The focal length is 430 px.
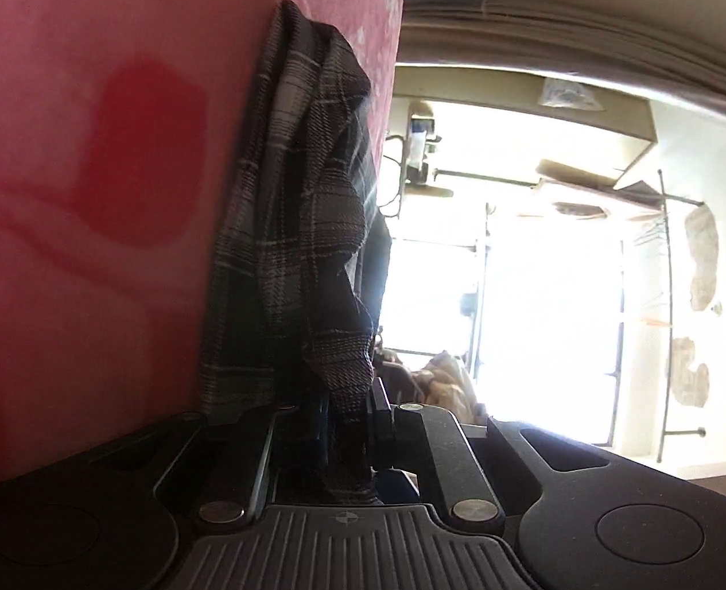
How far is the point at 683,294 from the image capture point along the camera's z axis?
231.5cm

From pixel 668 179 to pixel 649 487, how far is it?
3.179 metres

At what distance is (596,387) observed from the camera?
302.8 cm

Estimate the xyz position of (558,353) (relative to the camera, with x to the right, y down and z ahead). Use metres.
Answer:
(1.529, 0.458, 3.082)

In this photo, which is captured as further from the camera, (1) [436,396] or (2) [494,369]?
(2) [494,369]

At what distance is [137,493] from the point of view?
0.211ft

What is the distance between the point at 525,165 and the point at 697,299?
1495 mm

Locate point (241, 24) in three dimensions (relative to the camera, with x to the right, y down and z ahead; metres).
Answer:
(-0.034, -0.078, 0.102)

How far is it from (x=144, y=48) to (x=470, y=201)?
3.014 metres

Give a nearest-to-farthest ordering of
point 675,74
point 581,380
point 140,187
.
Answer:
1. point 140,187
2. point 675,74
3. point 581,380

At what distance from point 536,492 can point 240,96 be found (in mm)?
126

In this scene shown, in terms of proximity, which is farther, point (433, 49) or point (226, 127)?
point (433, 49)

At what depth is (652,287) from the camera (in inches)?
100.49

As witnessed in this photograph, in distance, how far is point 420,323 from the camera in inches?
128.12

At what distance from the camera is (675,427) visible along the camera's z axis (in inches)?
88.13

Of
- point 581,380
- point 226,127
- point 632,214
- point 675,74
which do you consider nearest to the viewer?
point 226,127

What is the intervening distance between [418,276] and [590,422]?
1870 millimetres

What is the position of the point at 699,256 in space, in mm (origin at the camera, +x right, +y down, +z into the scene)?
(2256, -240, 2199)

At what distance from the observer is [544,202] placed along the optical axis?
2551 millimetres

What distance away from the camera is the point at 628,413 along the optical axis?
2.724 metres

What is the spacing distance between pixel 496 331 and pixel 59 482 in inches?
129.62

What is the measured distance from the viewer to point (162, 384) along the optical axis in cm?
10.2

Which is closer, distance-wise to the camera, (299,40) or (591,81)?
(299,40)
